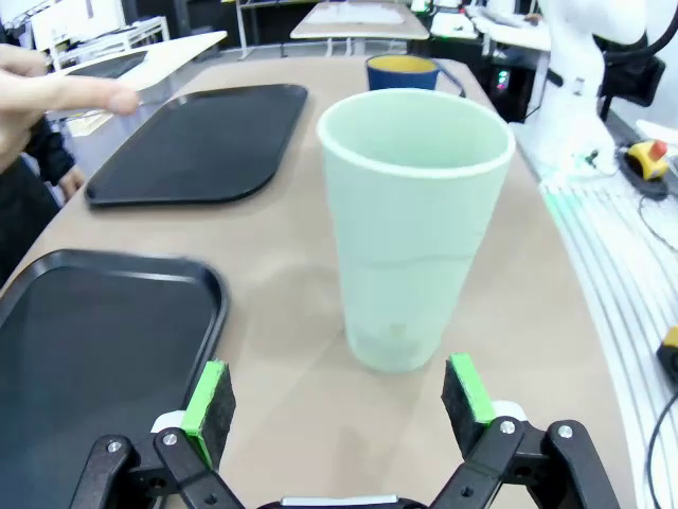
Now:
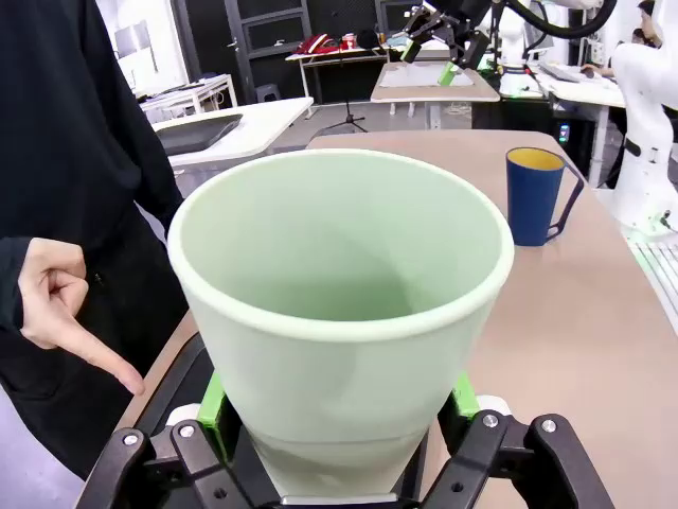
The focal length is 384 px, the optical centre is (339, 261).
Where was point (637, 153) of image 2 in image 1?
[559, 83]
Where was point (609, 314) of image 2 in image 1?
[487, 248]
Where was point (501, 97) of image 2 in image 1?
[431, 35]
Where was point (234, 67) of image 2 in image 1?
[171, 10]
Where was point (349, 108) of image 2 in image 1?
[283, 49]
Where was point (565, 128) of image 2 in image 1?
[503, 75]
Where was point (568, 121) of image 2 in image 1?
[508, 68]
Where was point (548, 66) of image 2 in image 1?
[490, 11]
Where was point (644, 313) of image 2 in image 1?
[538, 251]
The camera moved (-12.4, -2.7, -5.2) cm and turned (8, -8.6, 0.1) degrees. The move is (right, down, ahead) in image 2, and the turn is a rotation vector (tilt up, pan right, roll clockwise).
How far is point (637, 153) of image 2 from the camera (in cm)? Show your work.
Match in image 1: (559, 83)
Lens distortion: too large to triangulate
Estimated depth ≈ 60.4 cm
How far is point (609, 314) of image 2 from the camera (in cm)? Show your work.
Match in image 1: (487, 248)
Lens distortion: too large to triangulate
Estimated depth ≈ 35.8 cm
